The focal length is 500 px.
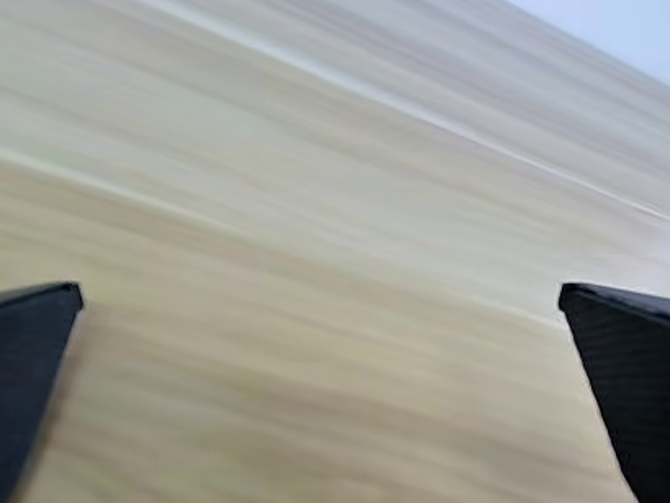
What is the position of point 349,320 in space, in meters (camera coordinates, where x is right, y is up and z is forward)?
(0.004, -0.019, 0.137)

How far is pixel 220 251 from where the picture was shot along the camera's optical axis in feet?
0.43

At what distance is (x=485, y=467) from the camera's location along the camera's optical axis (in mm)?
123

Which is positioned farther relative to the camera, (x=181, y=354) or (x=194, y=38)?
(x=194, y=38)

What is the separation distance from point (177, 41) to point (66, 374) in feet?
0.49

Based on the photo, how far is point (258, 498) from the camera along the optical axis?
96 millimetres

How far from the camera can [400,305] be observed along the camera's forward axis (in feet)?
0.49

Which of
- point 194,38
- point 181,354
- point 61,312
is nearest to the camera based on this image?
point 61,312

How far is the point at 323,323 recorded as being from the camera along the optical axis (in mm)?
132

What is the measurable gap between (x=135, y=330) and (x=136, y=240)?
0.03 metres

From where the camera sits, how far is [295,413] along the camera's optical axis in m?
0.11

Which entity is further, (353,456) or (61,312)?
(353,456)

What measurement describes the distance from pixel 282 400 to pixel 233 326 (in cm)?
2.1

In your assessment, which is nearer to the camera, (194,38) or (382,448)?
(382,448)

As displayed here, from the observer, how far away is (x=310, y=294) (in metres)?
0.14

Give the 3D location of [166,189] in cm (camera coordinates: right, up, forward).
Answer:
(-4.8, 1.8, 13.8)

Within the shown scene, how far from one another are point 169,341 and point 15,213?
0.05 meters

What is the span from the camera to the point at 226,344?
0.11 meters

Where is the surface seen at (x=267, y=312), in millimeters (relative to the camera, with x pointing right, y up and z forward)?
(-17, -16, 126)

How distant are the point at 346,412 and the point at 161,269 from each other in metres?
0.06

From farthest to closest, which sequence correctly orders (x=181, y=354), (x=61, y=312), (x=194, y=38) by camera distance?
1. (x=194, y=38)
2. (x=181, y=354)
3. (x=61, y=312)

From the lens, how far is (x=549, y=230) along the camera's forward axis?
0.758 ft

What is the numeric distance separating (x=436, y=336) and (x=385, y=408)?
0.03m
